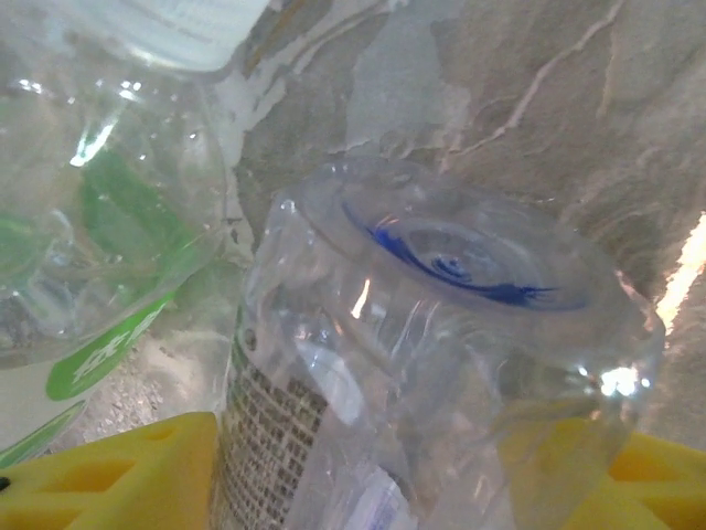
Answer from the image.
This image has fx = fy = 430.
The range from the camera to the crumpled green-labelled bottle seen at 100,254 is 115 millimetres.
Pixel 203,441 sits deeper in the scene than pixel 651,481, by 24 millimetres.
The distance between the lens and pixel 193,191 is 102 millimetres.
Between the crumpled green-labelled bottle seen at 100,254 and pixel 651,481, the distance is 127 millimetres.
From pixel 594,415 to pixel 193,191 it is 96 millimetres.
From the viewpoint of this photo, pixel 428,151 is 81 millimetres away.
